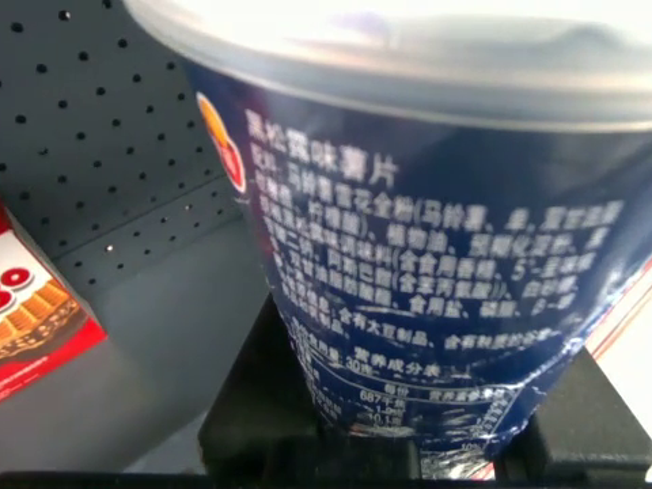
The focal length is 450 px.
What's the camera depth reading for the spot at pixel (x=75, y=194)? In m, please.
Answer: Approx. 0.311 m
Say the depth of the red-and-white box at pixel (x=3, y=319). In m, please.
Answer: Approx. 0.270 m
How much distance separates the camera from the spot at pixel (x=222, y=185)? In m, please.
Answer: Approx. 0.393 m
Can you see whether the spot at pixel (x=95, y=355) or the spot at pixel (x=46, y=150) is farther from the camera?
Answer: The spot at pixel (x=95, y=355)
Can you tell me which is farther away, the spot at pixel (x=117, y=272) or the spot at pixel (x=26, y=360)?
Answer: The spot at pixel (x=117, y=272)
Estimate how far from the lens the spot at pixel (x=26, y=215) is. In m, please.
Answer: Approx. 0.297 m
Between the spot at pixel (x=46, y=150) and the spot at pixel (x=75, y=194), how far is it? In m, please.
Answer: Approx. 0.036 m
